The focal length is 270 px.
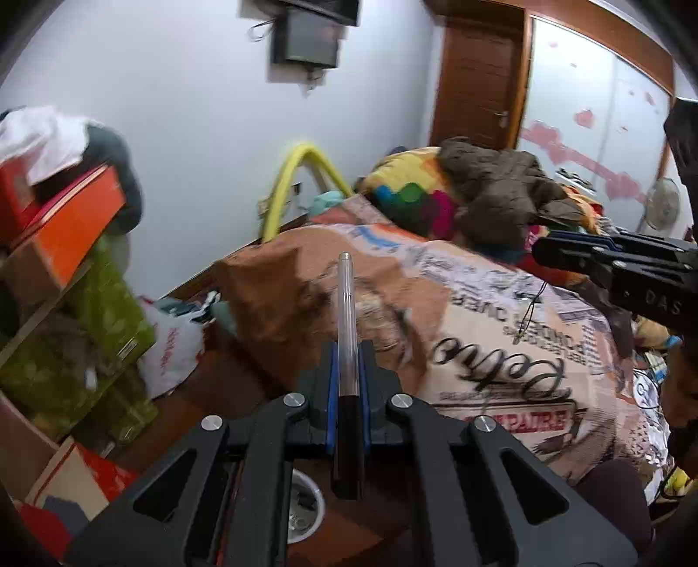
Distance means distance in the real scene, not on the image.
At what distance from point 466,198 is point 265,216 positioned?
0.956m

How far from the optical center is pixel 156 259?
2.786 ft

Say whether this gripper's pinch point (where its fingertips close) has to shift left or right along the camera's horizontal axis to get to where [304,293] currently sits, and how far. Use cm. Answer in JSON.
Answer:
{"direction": "left", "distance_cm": 7.3}

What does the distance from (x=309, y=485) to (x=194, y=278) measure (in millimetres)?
970

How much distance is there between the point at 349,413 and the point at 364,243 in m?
0.501

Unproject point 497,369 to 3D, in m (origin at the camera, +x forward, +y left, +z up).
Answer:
(0.367, -0.237, -0.141)

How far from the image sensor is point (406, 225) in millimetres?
849

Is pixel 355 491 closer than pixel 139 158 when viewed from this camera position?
Yes

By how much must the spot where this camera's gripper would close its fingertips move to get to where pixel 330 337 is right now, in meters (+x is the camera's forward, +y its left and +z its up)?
(0.259, 0.028, -0.048)

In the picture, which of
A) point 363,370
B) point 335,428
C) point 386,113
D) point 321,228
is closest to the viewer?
point 335,428

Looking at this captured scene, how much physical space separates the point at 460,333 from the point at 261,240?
3.819 feet

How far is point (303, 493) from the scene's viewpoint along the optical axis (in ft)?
1.721

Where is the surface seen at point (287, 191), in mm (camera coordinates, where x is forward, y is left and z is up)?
(1228, 303, 436)

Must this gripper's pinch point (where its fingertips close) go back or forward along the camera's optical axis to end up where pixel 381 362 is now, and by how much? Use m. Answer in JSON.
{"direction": "forward", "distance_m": 0.278}

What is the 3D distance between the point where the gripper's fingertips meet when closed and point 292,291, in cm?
32.7

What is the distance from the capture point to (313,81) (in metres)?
1.098

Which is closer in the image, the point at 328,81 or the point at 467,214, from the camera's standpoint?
the point at 467,214

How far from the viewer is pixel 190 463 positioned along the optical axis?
5.1 cm

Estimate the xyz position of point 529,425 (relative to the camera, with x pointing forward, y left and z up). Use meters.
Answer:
(0.325, -0.301, -0.241)

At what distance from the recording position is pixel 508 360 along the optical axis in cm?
37.2

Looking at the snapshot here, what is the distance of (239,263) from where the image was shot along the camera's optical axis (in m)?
0.483

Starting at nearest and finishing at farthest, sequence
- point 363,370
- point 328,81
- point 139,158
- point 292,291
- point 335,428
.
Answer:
point 335,428, point 363,370, point 292,291, point 139,158, point 328,81

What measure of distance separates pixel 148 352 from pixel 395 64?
2.394 meters

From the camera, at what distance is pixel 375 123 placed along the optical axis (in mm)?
1774

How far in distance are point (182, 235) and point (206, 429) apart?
3.575 feet

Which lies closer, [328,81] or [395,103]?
[328,81]

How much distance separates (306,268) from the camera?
44.4 cm
